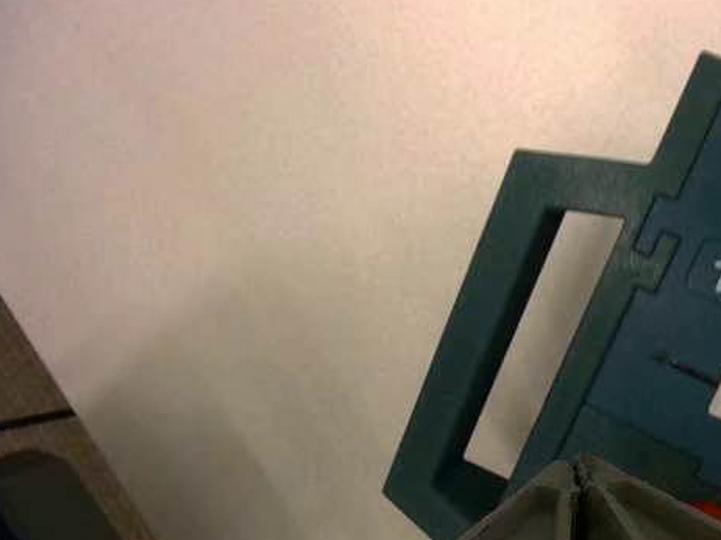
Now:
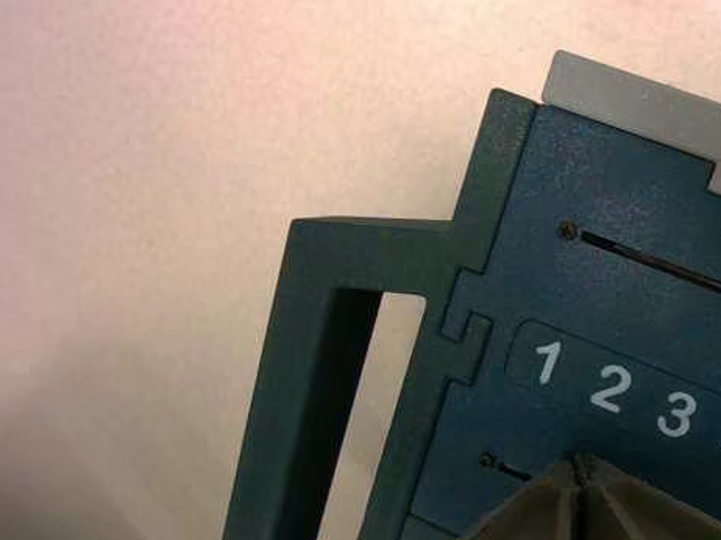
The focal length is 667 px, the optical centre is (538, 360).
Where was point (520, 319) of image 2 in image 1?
[704, 237]
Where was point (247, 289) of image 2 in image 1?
[395, 240]
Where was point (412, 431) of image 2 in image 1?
[598, 331]
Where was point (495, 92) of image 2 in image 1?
[703, 56]
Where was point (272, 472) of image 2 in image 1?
[465, 364]
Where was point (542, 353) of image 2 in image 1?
[719, 266]
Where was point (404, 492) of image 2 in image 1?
[583, 384]
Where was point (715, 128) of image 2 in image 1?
out of view
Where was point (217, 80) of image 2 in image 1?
[392, 56]
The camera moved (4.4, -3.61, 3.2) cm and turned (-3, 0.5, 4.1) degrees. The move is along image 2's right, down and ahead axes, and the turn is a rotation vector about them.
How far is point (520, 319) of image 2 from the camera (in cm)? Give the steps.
Match in image 1: (704, 237)
Lens distortion: small
Corrected for the turn = (704, 237) rotated by (3, -0.5, -4.1) degrees = (689, 189)
Shift in x = 689 - 520 = 169 px
Pixels from centre = 689 - 538 = 151 px
Depth = (focal length * move right - pixels from centre * move ahead) / shift = (667 * 4.4 - 151 * 3.2) / 169 = (2934.8 - 483.2) / 169 = 2451.6 / 169 = 14.5 cm
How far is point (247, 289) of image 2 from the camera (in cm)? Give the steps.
Match in image 1: (395, 240)
Lens distortion: small
Corrected for the turn = (395, 240) rotated by (3, -0.5, -4.1) degrees = (378, 214)
Shift in x = 378 - 247 = 131 px
Pixels from centre = 378 - 538 = -160 px
Depth = (focal length * move right - pixels from centre * move ahead) / shift = (667 * 4.4 - (-160) * 3.2) / 131 = (2934.8 - (-512)) / 131 = 3446.8 / 131 = 26.3 cm
